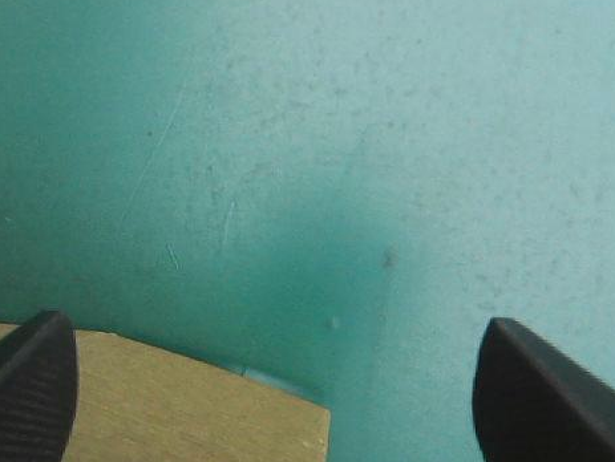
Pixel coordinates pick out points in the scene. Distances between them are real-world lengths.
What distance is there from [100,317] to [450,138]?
0.568 ft

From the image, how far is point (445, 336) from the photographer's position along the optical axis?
11.32 inches

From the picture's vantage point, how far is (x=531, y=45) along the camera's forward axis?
0.282 metres

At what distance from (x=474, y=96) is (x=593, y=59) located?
0.050m

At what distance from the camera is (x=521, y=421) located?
10.7 cm

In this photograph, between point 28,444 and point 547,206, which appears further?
point 547,206

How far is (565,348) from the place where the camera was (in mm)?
286

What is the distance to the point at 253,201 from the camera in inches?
11.33

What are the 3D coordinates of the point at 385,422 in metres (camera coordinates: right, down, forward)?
(0.033, 0.082, 0.290)

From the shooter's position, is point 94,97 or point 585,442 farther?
point 94,97

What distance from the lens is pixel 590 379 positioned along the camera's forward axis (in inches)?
3.99

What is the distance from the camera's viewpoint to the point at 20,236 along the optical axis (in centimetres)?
29.2

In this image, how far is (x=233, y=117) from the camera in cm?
28.7

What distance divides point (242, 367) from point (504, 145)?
5.82 inches

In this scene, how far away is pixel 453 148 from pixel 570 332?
90 millimetres

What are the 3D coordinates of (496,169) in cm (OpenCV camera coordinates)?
(8.0, -2.7, 28.4)

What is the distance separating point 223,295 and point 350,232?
6.2cm

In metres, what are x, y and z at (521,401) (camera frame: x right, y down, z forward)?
(0.033, 0.026, 0.106)

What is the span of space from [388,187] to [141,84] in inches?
4.68

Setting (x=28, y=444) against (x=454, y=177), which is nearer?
(x=28, y=444)

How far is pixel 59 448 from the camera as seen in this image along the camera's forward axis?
0.114 meters
